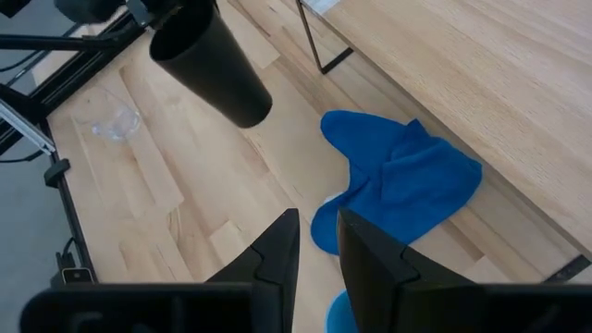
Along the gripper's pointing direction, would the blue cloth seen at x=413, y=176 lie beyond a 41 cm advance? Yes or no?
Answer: No.
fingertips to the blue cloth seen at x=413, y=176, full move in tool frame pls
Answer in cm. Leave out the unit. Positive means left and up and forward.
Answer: -13.4, -8.1, 24.3
